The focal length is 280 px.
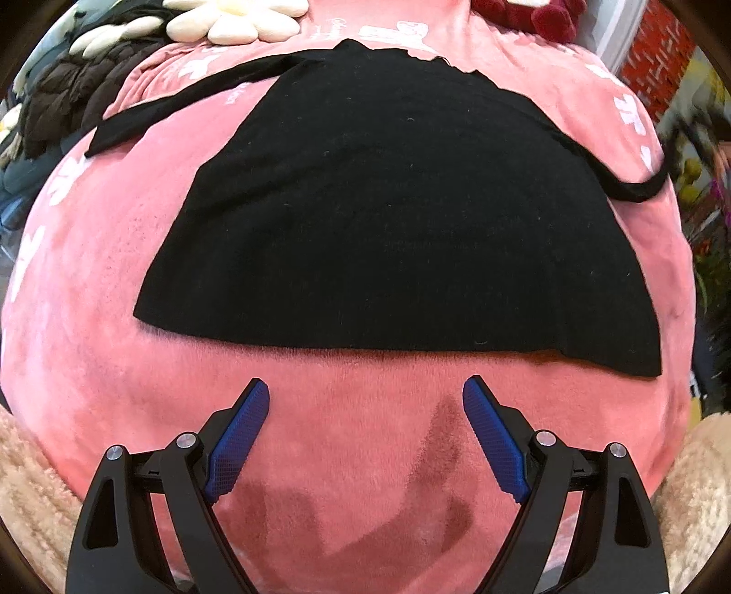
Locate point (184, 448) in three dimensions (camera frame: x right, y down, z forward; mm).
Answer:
(-52, 41, 61)

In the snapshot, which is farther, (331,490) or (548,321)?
(548,321)

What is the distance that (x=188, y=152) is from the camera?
17.5 centimetres

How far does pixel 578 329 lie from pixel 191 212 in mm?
229

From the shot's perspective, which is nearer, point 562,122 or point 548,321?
point 548,321

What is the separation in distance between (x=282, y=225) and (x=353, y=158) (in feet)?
0.205

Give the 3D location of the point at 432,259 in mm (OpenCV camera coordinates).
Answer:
(30, -22, 131)

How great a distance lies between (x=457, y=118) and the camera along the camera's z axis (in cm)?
19.7

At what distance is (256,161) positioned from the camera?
143 mm

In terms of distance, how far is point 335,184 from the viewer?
0.141 meters

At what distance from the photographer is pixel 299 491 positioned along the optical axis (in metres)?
0.100

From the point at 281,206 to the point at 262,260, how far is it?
0.104 feet

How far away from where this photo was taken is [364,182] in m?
0.144

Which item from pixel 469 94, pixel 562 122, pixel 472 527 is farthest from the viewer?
pixel 562 122

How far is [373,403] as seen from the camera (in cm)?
12.0

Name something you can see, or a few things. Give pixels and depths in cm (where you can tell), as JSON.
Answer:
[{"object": "dark red plush toy", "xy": [525, 14]}, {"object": "white daisy-shaped cushion", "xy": [233, 20]}, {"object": "big pink plush cushion", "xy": [346, 457], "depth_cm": 10.9}, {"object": "black long-sleeved garment", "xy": [392, 219], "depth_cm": 13.7}]

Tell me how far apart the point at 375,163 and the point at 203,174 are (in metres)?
0.104

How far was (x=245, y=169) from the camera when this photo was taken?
14.0cm
